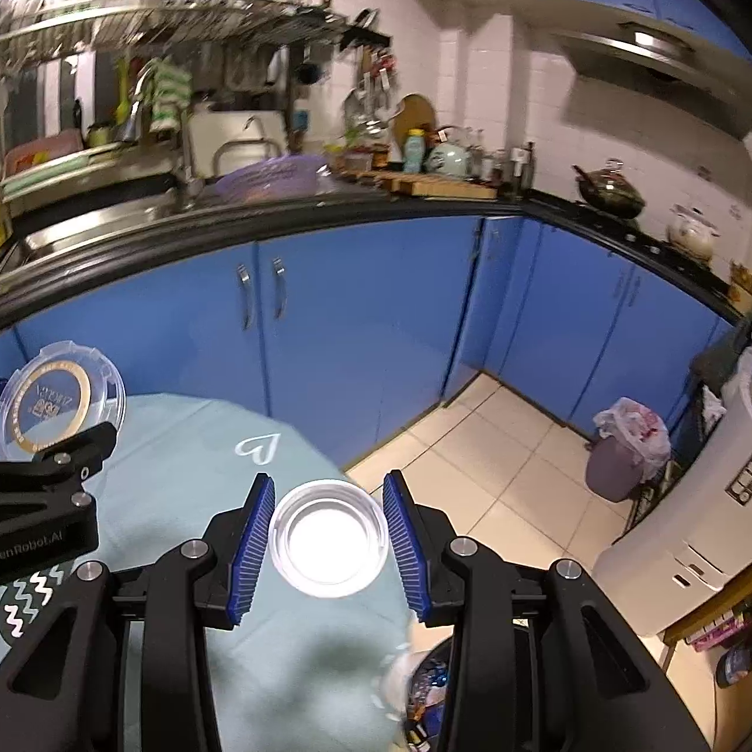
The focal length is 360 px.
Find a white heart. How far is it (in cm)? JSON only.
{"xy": [256, 452], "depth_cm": 36.7}
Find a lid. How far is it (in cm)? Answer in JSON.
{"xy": [70, 389], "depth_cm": 14.8}
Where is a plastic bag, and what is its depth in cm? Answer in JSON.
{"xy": [628, 421], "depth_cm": 86.1}
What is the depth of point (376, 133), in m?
1.000
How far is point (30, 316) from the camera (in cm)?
31.6
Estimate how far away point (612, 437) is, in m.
0.900
